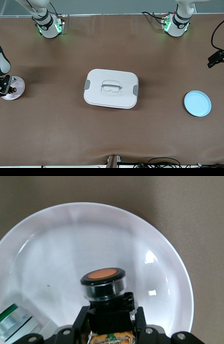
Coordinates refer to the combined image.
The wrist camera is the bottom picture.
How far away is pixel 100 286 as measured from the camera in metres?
0.128

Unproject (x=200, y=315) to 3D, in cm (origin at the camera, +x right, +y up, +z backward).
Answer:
(8.6, -5.4, -17.5)

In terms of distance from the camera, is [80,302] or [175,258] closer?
[175,258]

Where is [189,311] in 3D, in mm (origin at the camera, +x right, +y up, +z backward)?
(68, -45, -158)

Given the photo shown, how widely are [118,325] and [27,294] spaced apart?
97 mm

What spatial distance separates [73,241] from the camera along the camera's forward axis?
0.164 metres

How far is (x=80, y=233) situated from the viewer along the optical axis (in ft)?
0.530

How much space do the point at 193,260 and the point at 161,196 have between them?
0.065 meters

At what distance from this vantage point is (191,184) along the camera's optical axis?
150 millimetres

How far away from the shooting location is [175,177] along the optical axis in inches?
5.91

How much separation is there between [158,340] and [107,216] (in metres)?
0.100

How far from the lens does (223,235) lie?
0.515 feet

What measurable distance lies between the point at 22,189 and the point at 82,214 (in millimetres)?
60

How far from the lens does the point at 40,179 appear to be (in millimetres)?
160

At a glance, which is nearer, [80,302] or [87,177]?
[87,177]

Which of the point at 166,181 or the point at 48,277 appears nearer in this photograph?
the point at 166,181

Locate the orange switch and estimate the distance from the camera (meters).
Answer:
(103, 285), 0.128 meters

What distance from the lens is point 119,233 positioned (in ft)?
0.520
